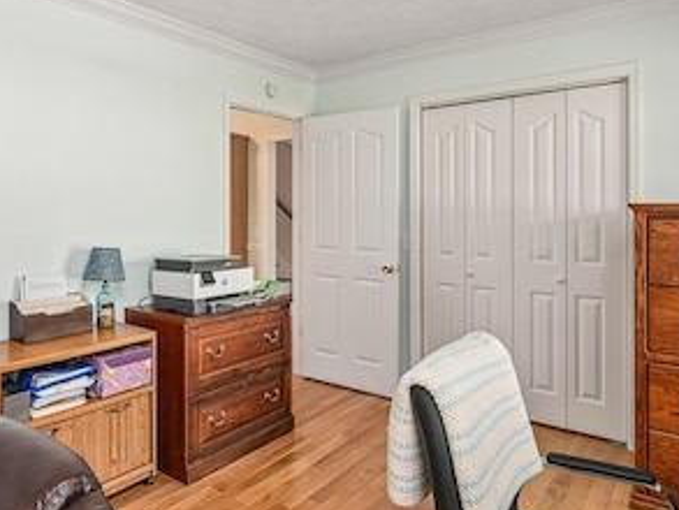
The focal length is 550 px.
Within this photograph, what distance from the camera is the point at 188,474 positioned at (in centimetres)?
272

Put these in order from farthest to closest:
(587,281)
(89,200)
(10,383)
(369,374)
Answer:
1. (369,374)
2. (587,281)
3. (89,200)
4. (10,383)

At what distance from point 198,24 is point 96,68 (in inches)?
27.6

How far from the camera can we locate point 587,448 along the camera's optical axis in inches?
129

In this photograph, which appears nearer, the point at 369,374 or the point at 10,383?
the point at 10,383

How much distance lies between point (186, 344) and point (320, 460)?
3.16 feet

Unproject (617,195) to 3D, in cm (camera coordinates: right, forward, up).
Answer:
(152, 317, 36)

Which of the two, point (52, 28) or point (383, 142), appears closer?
point (52, 28)

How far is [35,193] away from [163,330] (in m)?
0.92

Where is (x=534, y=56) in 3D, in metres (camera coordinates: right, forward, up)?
(1.16, 3.32, 1.22)

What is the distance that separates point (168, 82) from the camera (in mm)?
3110

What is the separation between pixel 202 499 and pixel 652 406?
2.01 meters

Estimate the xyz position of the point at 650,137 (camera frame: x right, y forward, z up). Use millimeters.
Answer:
(1642, 3048, 653)

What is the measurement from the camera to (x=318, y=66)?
412 cm

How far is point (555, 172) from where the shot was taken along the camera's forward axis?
334 cm

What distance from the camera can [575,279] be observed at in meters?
3.33

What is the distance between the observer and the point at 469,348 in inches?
62.0

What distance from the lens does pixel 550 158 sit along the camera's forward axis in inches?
132

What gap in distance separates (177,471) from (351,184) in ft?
7.29

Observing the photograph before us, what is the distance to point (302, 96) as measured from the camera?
4.18 m

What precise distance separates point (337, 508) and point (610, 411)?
173 cm

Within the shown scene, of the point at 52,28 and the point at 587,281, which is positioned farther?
the point at 587,281

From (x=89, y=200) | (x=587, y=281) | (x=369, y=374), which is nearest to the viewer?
(x=89, y=200)
